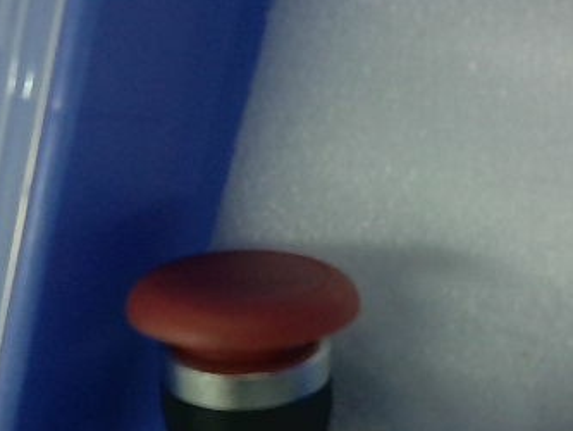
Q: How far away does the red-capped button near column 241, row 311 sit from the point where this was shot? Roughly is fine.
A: 5 in
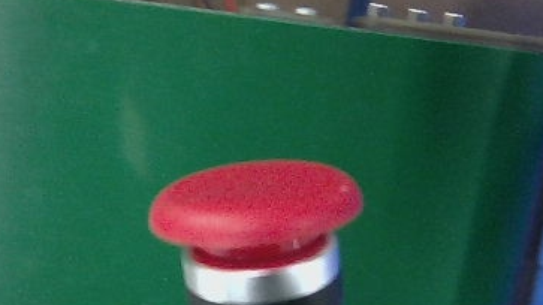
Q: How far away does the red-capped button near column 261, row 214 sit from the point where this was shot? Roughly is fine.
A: 5 in
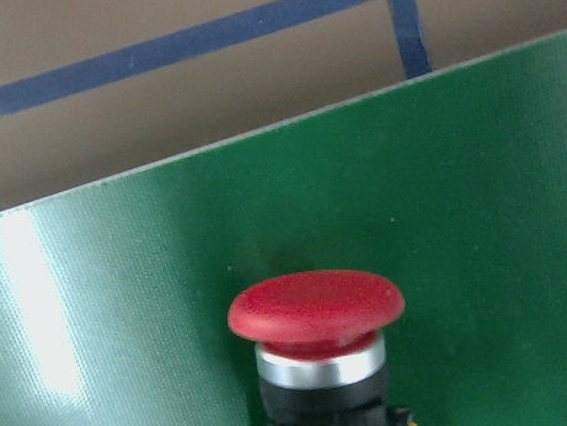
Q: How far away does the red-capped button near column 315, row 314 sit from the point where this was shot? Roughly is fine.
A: 5 in
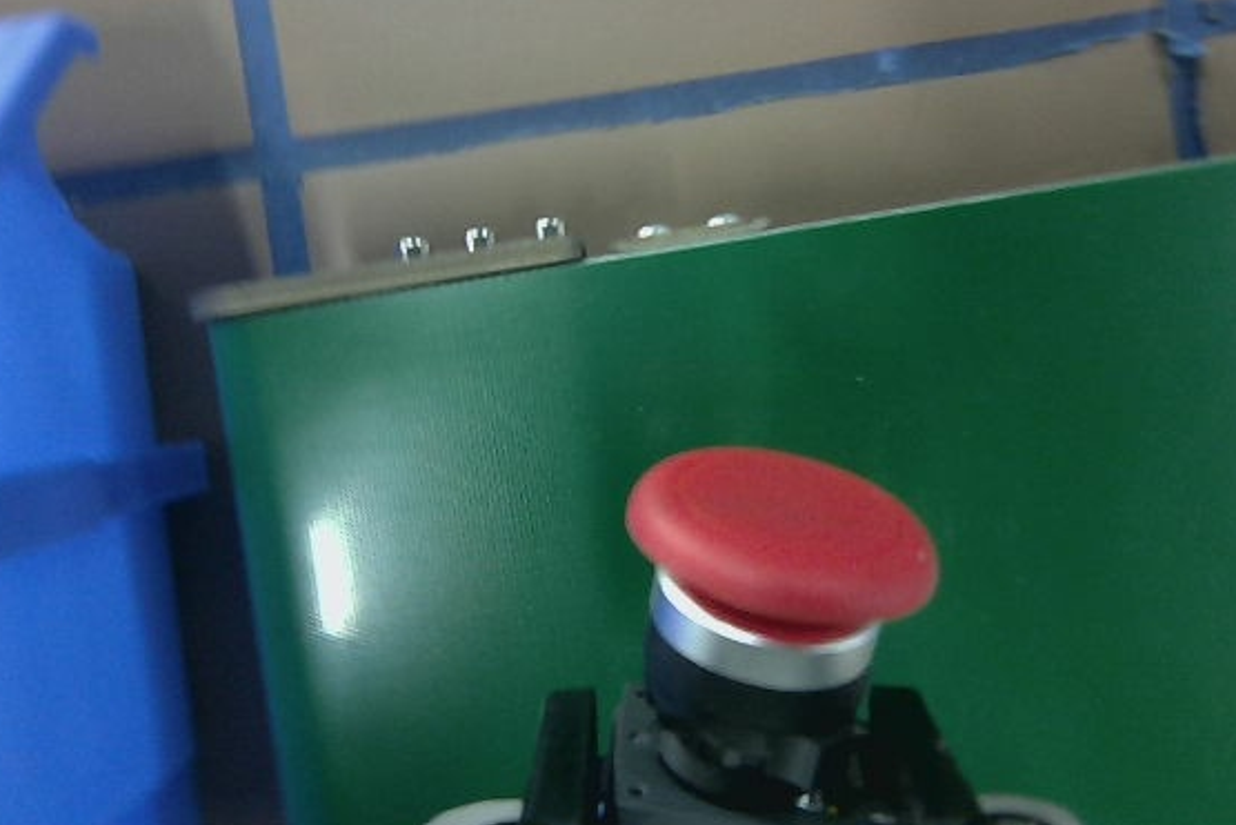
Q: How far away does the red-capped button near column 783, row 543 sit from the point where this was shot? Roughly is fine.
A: 5 in
